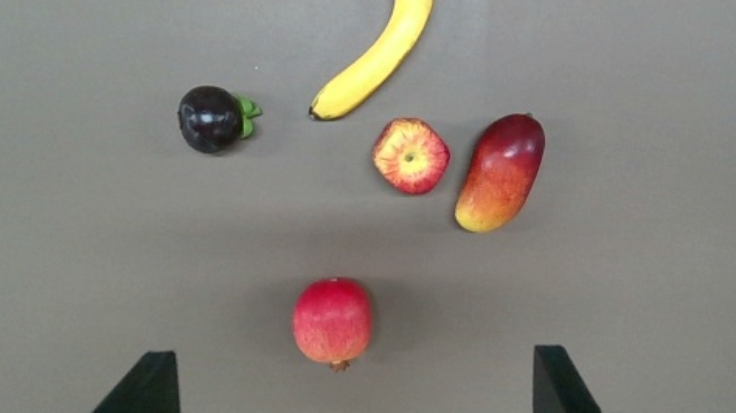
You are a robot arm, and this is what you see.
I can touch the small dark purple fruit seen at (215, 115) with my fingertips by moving 6.1 inches left, 1.8 inches up and 15.2 inches forward.
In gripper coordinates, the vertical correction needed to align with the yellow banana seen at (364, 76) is 3.2 inches up.
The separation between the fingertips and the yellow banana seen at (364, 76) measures 16.2 inches.
